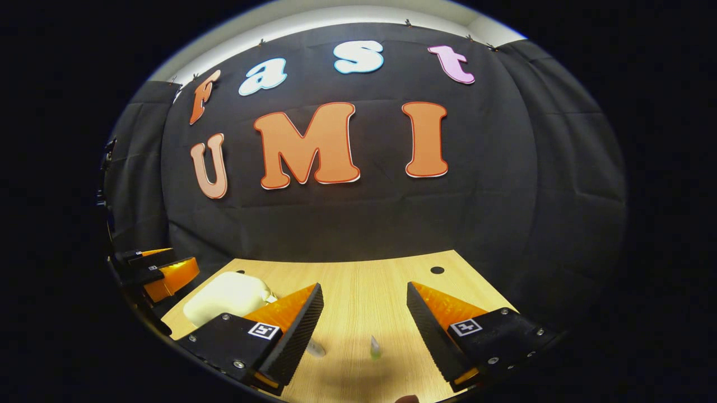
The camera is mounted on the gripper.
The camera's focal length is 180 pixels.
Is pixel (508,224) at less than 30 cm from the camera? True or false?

False.

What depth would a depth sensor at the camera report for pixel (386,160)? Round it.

About 58 cm.

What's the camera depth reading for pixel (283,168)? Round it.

About 58 cm.

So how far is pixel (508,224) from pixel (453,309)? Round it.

About 80 cm.

